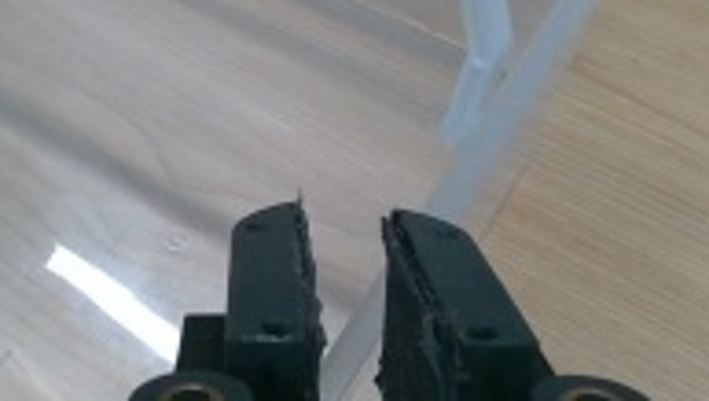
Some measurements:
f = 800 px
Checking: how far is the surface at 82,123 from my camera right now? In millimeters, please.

The surface at 82,123 sits about 253 millimeters away.

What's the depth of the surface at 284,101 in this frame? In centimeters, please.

I'd estimate 25.9 centimeters.

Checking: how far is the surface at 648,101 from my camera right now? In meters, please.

0.262 meters, roughly.

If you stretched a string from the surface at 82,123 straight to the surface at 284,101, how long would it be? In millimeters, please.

I'd say 66 millimeters.

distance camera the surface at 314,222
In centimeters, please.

Maybe 23.6 centimeters.

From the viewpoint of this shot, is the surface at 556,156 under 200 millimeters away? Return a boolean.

false

